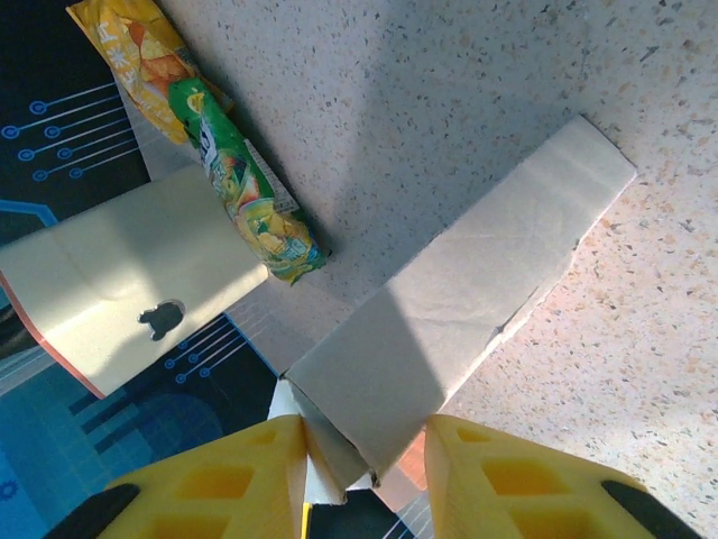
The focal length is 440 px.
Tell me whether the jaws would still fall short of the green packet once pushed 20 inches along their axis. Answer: no
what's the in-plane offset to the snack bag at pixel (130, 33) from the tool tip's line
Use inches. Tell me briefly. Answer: Move 7 inches left and 4 inches up to align with the snack bag at pixel (130, 33).
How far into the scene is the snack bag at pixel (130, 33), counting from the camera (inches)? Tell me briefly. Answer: 12 inches or so.
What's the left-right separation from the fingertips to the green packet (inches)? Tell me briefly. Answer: Probably 3 inches left.
